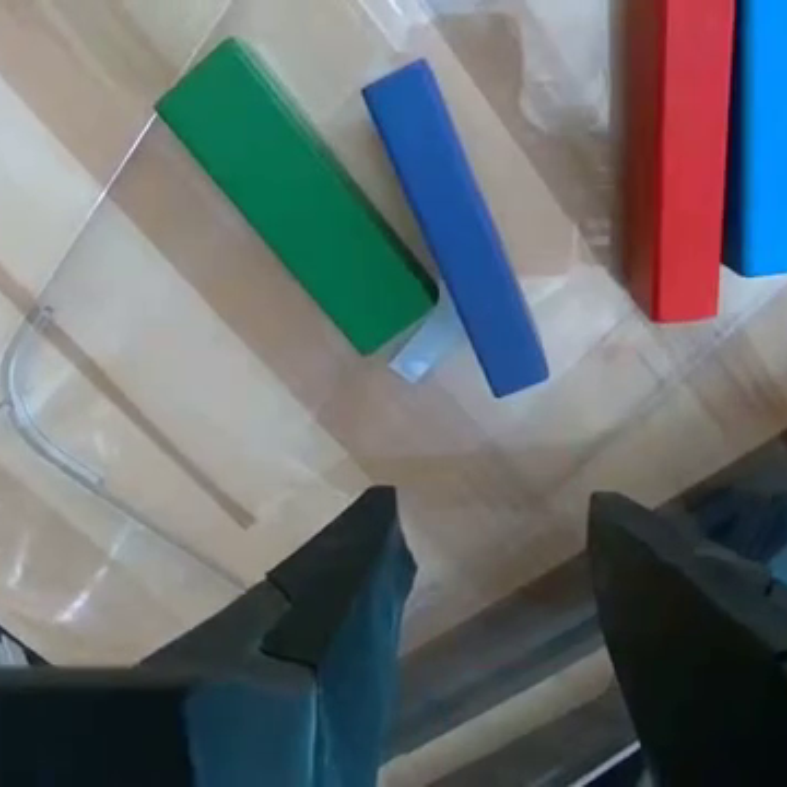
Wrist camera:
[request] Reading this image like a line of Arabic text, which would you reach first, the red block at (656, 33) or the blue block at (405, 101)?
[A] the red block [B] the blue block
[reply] A
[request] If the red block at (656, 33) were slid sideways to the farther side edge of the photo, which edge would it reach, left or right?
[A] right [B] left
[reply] B
